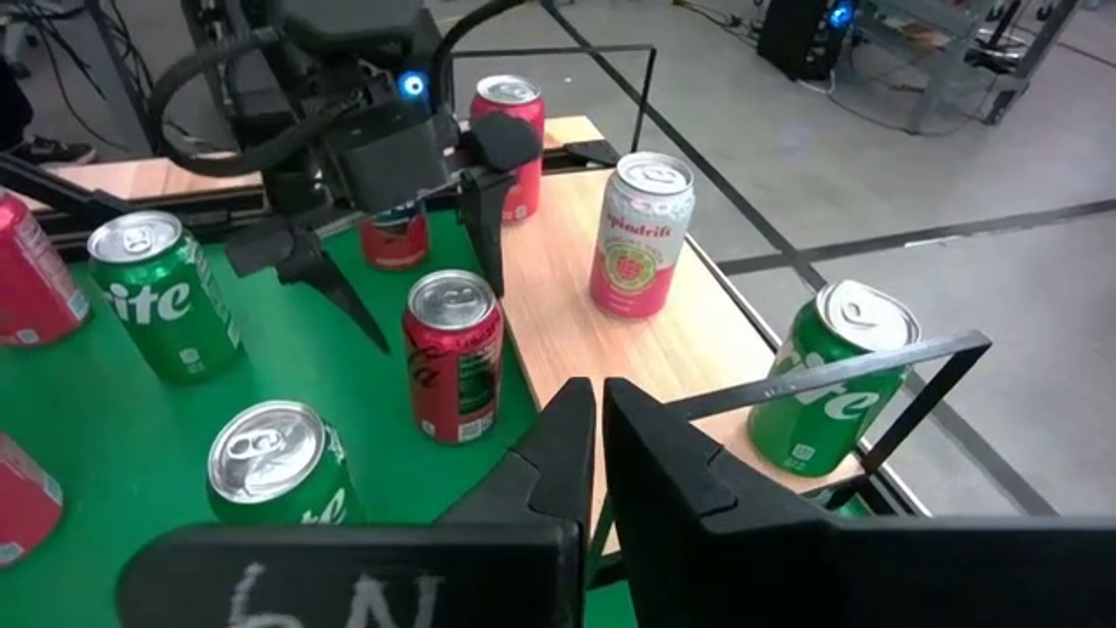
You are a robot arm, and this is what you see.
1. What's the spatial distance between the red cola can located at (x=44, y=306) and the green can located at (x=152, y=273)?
~0.147 m
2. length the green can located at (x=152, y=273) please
~0.128 m
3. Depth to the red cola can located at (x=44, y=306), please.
~0.434 m
